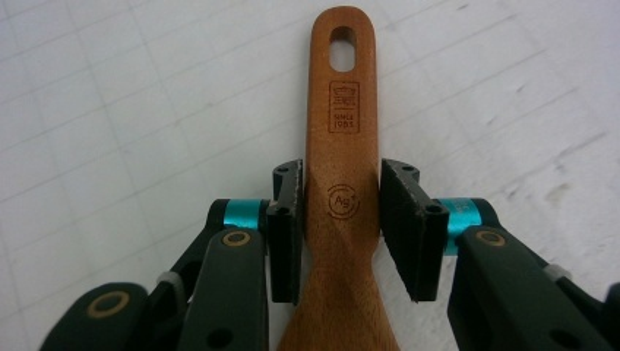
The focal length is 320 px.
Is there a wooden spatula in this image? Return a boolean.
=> true
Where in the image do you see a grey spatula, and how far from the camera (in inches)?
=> I don't see any grey spatula in this image.
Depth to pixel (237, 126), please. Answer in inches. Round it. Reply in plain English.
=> Seen from the camera, pixel (237, 126) lies at a depth of 5 in.
